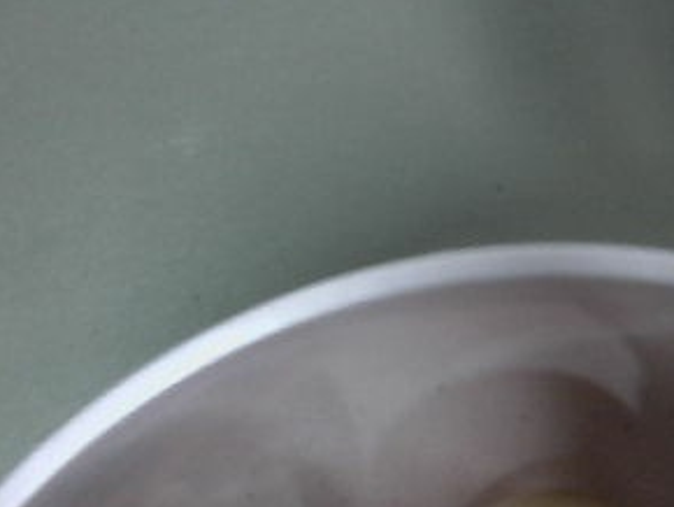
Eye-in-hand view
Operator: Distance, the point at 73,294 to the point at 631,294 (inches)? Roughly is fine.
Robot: Just about 4 inches.
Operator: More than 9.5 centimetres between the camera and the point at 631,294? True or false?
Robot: true
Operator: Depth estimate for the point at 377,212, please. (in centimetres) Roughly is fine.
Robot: The camera is 18 centimetres from the point at 377,212.
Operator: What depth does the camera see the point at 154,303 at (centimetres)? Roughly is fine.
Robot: That's 18 centimetres.
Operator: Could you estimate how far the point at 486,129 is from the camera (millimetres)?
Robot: About 174 millimetres from the camera.
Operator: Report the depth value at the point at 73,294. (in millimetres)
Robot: Looks like 181 millimetres.
